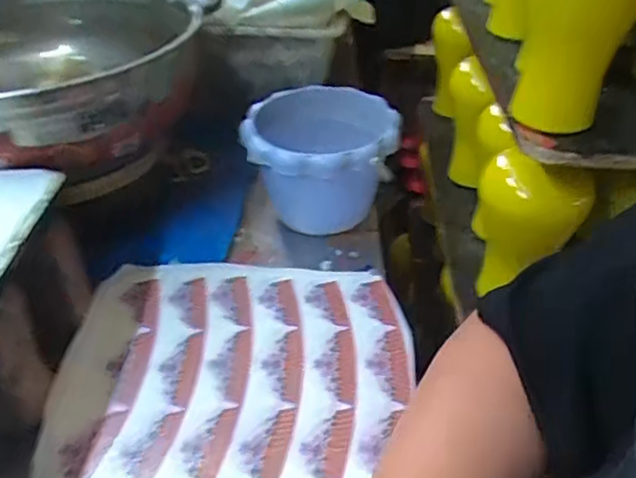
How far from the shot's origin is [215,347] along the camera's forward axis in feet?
1.69

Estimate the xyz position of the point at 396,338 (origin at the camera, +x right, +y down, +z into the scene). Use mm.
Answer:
(68, 86, 515)

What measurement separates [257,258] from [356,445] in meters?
0.24

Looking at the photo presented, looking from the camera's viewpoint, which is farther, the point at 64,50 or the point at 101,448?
the point at 64,50

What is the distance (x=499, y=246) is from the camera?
2.027 feet

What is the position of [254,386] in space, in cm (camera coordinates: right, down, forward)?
(-5.1, 12.0, 48.0)

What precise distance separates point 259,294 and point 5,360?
23.5 centimetres

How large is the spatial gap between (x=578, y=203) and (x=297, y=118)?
314 mm

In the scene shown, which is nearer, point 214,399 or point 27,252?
point 27,252

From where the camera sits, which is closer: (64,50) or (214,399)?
(214,399)

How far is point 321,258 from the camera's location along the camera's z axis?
2.012 feet

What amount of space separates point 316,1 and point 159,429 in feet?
2.36

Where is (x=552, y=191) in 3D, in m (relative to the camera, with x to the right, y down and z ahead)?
(0.221, -0.044, 0.555)

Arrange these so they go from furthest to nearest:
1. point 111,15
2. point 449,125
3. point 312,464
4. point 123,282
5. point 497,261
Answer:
point 449,125, point 111,15, point 497,261, point 123,282, point 312,464

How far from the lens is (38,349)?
1.432 ft

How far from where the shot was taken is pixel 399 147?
0.57 m

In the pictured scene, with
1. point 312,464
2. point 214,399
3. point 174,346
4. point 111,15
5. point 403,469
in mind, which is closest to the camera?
point 403,469

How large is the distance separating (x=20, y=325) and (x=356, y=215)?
1.107ft

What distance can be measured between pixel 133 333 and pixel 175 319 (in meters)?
0.04

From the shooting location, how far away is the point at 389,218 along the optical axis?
1.29 metres

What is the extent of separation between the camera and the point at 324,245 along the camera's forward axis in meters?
0.64

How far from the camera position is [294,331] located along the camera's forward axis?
1.727 ft

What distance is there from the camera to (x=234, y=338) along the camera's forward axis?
52.1 cm
